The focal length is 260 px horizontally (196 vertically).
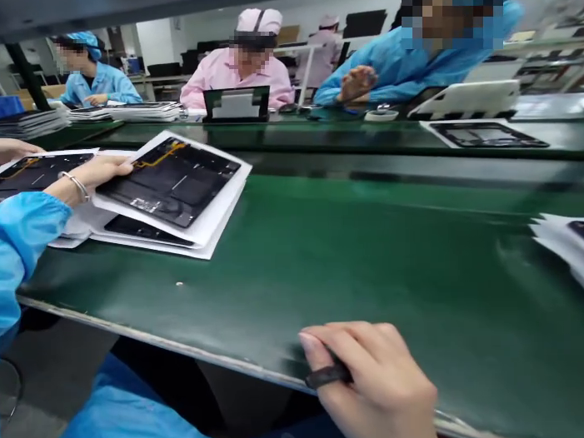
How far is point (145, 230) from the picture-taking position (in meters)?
0.356

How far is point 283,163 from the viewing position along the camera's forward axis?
1.670 m

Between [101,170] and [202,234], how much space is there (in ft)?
0.594

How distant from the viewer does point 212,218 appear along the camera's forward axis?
37.7cm

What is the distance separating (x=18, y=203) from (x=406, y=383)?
14.66 inches

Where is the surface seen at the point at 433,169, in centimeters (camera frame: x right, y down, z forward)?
(54.9, -27.4, 147.4)

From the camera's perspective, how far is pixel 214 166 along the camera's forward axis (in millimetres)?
469

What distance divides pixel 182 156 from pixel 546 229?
51.5 cm

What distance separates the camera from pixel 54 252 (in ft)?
0.997

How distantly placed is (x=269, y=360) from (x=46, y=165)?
559mm

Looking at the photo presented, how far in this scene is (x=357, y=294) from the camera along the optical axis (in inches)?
13.60

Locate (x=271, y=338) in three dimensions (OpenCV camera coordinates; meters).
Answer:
(-0.019, 0.157, 0.269)

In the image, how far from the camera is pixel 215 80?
1.263 meters

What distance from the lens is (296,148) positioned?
46.89 inches

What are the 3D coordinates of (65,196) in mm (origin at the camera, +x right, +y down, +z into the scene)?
(-264, -40, 250)

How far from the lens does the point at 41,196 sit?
0.722 ft
